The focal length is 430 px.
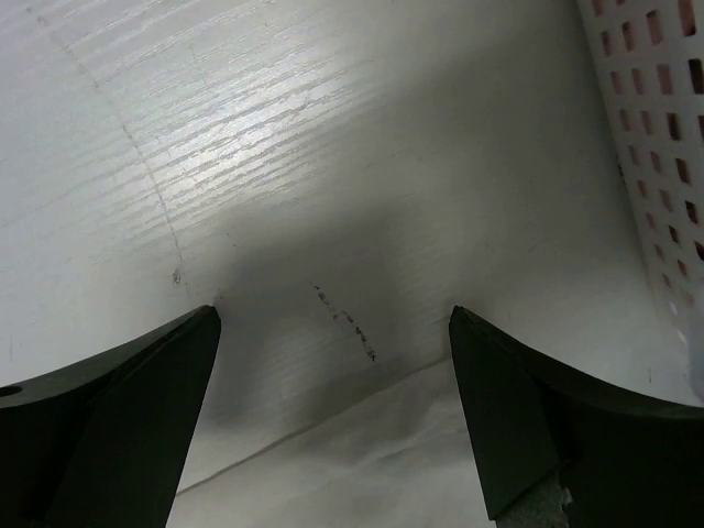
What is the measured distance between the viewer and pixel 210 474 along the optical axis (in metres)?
0.166

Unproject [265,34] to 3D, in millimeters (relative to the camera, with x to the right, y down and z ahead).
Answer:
(-26, -70, 126)

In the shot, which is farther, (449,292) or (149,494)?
(449,292)

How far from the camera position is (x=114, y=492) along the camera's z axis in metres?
0.086

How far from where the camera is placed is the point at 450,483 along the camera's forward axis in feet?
0.569

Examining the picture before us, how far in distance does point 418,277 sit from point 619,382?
0.300 ft

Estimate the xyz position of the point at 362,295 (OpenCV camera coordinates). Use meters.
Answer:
(0.003, 0.009, 0.150)

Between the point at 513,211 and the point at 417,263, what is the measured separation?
36 mm

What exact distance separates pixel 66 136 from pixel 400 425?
0.150m

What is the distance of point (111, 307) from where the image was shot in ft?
0.480

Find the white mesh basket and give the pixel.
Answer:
(660, 132)

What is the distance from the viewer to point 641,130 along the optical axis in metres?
0.118

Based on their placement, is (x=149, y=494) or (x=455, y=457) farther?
(x=455, y=457)

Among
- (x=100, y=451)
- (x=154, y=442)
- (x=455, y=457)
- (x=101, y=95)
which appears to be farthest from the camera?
(x=455, y=457)

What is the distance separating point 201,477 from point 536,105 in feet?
0.591

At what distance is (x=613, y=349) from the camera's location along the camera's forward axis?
0.161 m

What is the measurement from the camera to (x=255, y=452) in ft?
0.541

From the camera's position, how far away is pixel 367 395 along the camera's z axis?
0.161 metres
